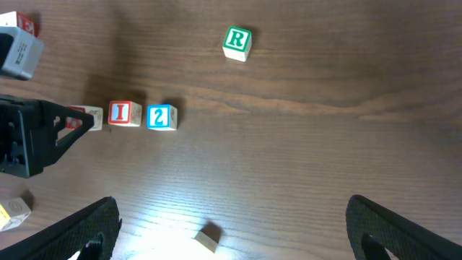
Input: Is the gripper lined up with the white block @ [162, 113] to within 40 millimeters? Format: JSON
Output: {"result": false}
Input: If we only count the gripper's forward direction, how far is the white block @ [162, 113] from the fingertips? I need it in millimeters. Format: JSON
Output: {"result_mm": 203}
